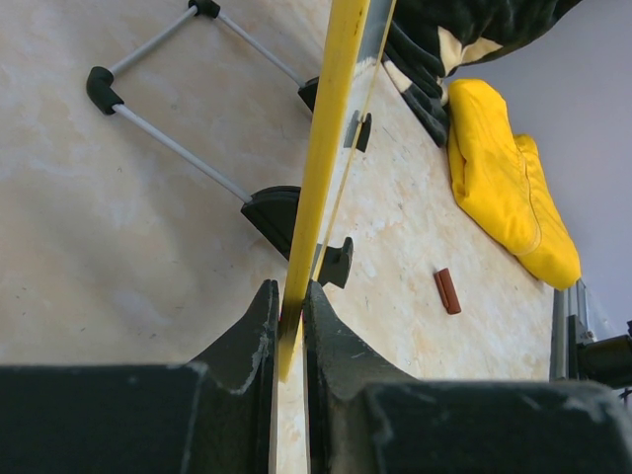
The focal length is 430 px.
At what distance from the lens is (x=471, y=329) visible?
0.403m

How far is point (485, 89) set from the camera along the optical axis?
646mm

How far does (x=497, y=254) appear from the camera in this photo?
0.554m

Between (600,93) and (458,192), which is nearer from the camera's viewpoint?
(458,192)

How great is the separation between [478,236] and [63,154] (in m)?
0.472

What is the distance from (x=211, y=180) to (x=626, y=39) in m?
0.765

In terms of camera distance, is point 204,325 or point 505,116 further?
point 505,116

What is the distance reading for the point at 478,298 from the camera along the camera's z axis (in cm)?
44.8

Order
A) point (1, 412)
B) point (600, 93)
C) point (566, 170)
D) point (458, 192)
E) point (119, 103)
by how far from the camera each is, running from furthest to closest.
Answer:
point (566, 170) → point (600, 93) → point (458, 192) → point (119, 103) → point (1, 412)

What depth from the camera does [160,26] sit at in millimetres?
265

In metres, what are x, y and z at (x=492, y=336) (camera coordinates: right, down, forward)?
(0.174, 0.098, 0.432)

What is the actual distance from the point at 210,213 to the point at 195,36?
14.0cm

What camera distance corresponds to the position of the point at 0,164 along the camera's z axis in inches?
6.26

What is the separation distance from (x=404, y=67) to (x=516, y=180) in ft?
0.723

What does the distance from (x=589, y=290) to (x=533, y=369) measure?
0.502 metres

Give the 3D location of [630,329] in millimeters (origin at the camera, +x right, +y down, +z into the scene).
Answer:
(398, 117, 559)

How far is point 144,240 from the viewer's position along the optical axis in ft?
0.630

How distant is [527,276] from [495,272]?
11.4cm

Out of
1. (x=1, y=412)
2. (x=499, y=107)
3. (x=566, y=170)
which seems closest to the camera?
(x=1, y=412)

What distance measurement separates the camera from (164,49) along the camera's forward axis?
0.258 meters

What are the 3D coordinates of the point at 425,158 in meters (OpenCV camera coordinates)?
(0.130, -0.094, 0.521)

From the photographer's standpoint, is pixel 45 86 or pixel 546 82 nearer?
pixel 45 86

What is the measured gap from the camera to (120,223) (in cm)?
18.6
